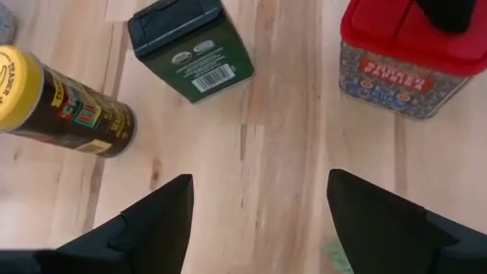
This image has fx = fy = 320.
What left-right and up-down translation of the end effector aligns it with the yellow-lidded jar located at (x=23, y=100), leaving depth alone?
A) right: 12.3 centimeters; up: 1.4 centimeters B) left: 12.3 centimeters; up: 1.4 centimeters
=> B)
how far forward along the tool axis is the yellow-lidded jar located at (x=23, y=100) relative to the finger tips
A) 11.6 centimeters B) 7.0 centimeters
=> B)
